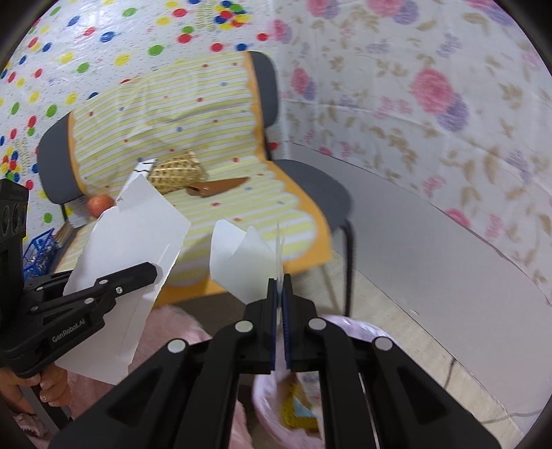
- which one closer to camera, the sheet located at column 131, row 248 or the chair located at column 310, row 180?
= sheet
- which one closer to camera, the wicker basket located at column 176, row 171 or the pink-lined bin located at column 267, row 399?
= pink-lined bin
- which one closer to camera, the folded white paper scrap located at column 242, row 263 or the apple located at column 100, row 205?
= folded white paper scrap
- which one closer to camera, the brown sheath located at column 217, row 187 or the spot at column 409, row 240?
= brown sheath located at column 217, row 187
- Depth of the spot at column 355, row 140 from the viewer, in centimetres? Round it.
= 56
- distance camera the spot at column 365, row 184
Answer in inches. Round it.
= 24
